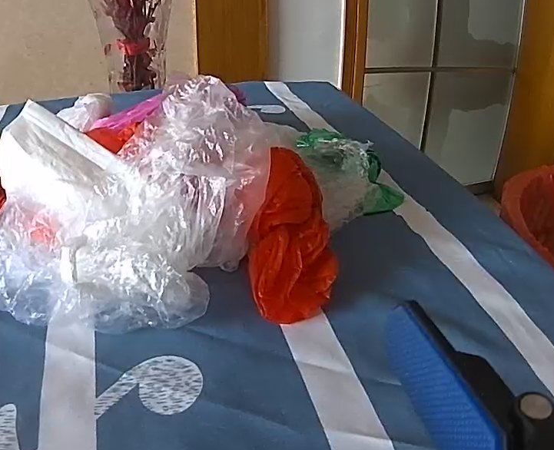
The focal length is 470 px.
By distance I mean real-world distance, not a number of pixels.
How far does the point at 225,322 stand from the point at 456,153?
1734mm

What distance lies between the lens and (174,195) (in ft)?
0.81

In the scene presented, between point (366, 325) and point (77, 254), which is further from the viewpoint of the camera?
point (366, 325)

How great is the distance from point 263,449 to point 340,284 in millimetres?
127

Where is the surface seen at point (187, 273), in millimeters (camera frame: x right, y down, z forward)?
(-46, 26, 244)

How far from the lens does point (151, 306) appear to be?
238 mm

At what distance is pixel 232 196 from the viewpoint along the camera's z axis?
0.25 meters

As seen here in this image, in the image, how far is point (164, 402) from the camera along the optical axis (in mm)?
212

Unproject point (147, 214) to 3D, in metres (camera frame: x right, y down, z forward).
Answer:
(-0.068, -0.005, 0.244)

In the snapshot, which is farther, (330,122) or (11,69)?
(11,69)

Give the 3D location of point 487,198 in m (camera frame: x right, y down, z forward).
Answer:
(0.922, -0.095, 1.911)

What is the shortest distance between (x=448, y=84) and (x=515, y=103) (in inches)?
14.39

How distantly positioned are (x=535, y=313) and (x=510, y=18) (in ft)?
5.55

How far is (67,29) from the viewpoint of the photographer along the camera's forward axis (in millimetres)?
864

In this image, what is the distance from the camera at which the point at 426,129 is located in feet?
5.50

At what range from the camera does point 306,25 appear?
102.8cm

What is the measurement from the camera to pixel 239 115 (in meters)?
0.25

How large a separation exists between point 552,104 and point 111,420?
1.81 metres

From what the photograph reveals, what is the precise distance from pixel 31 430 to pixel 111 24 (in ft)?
1.92

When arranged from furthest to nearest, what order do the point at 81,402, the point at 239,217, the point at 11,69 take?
the point at 11,69 > the point at 239,217 > the point at 81,402

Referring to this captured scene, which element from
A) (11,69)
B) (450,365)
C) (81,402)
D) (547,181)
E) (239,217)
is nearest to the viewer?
(450,365)

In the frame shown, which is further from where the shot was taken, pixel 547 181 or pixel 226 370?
pixel 547 181

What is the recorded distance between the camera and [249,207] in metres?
0.26
